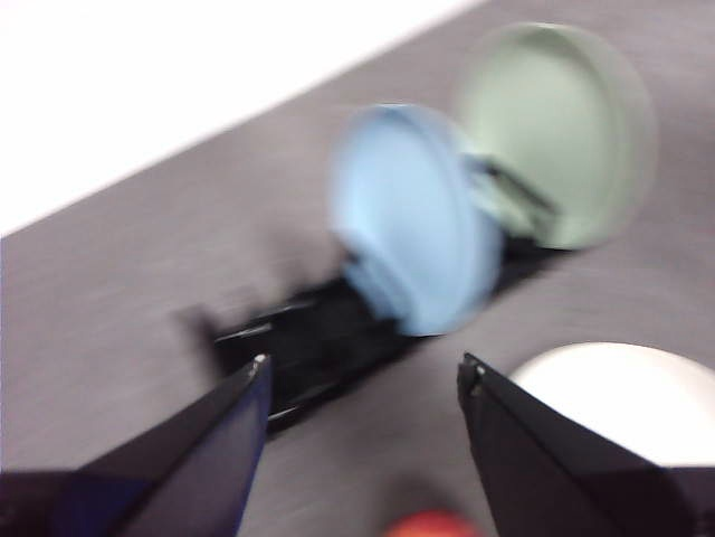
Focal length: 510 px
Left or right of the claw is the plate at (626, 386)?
Right.
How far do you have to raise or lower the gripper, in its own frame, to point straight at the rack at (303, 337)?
16.4 centimeters down.
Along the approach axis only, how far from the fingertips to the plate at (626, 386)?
~24.5 centimeters.
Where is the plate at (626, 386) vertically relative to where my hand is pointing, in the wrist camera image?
16.6 centimeters down.
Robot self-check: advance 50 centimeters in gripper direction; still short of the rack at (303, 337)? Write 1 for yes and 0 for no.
0
